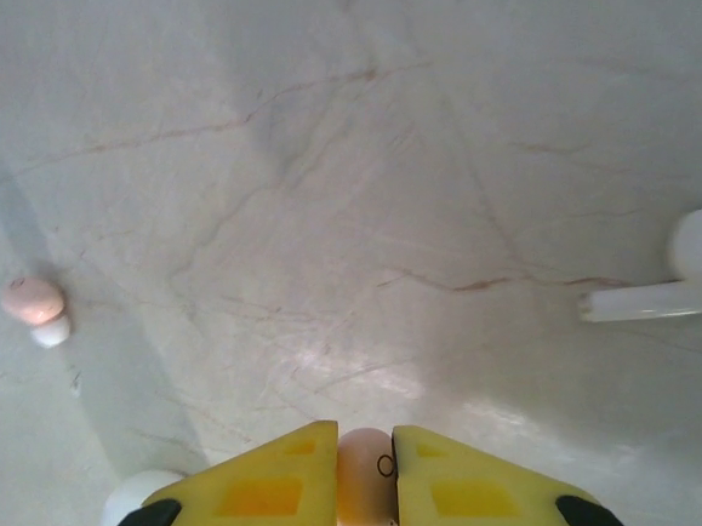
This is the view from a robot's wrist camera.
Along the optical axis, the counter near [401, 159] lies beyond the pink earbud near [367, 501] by 3.0 centimeters.
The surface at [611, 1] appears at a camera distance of 8.6 centimeters.
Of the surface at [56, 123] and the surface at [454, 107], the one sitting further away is the surface at [56, 123].
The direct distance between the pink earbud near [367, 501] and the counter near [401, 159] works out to 7.1 centimeters.
